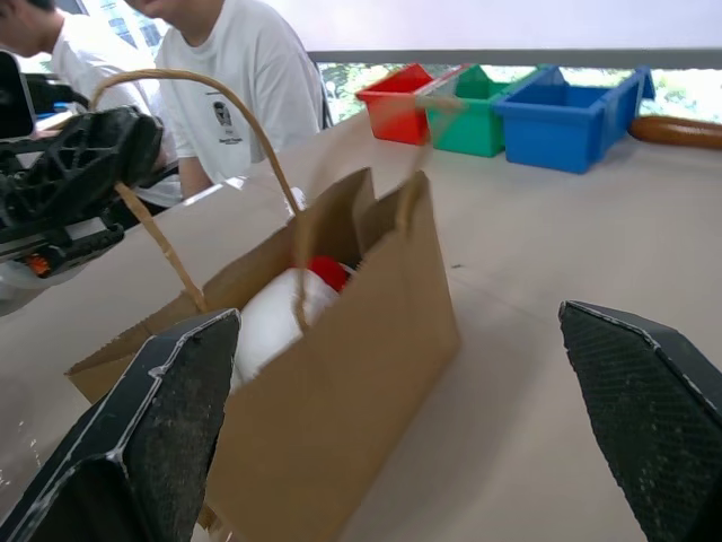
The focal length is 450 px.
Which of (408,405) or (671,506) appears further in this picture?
(408,405)

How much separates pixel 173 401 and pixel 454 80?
0.692 metres

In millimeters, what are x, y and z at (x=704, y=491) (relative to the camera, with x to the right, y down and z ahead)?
(49, 31, 61)

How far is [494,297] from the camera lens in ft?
1.222

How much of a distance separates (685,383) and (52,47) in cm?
148.6

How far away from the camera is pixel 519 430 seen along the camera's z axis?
0.276 meters

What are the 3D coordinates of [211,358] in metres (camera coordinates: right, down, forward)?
(-0.028, 0.017, 0.085)

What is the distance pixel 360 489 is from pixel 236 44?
2.793ft

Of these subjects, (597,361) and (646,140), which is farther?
(646,140)

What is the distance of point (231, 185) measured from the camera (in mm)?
776

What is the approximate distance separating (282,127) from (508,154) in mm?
517

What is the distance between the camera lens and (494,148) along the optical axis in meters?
0.581

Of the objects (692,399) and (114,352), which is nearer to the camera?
(692,399)

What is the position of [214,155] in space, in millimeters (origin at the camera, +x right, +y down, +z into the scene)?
(-301, -246, 949)

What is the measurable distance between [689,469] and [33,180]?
9.69 inches

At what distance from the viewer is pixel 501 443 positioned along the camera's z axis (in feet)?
0.897

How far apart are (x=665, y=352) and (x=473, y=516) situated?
8.50 inches

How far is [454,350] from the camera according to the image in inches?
13.17

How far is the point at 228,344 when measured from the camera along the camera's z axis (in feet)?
0.313

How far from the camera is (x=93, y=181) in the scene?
0.199 m

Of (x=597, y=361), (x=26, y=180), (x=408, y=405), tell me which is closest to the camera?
(x=597, y=361)

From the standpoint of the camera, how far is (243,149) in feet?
3.051

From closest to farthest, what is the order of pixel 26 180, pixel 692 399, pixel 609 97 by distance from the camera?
1. pixel 692 399
2. pixel 26 180
3. pixel 609 97
